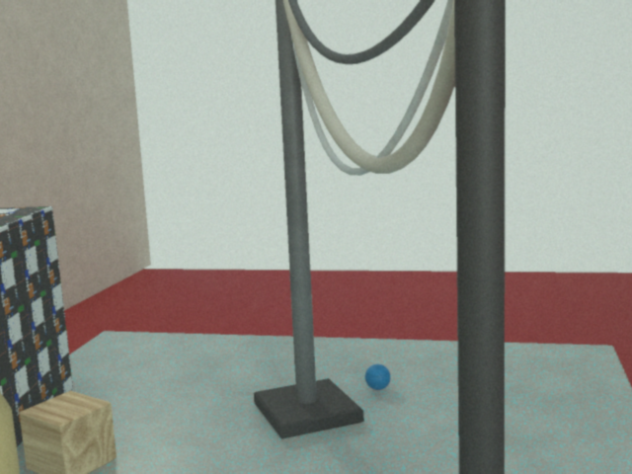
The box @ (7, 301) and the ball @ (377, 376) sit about 368 millimetres from each other.
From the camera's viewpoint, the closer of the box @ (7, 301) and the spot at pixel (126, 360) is the box @ (7, 301).
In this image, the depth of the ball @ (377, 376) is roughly 806 millimetres.
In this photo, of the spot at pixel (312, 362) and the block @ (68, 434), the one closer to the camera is the block @ (68, 434).
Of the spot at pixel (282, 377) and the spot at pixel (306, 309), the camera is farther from the spot at pixel (282, 377).
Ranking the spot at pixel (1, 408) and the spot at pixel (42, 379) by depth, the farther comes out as the spot at pixel (42, 379).
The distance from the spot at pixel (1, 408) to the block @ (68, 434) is 336 millimetres.
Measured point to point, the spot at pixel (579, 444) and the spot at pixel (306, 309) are 268 millimetres apart.
